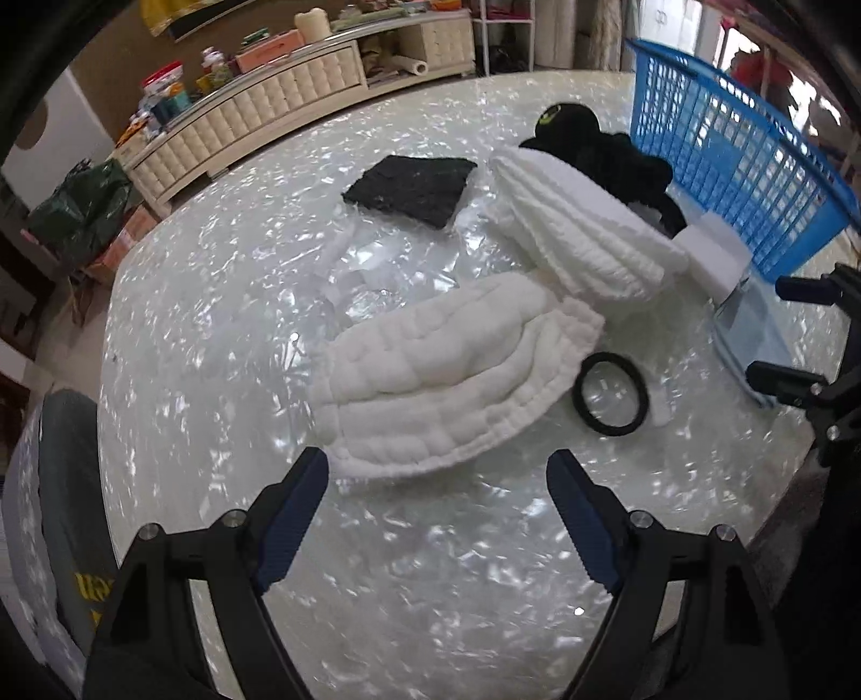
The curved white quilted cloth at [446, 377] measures 82 millimeters across.
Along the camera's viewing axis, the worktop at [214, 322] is 211 millimeters out.
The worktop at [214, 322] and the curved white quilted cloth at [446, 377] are 186 millimeters apart.
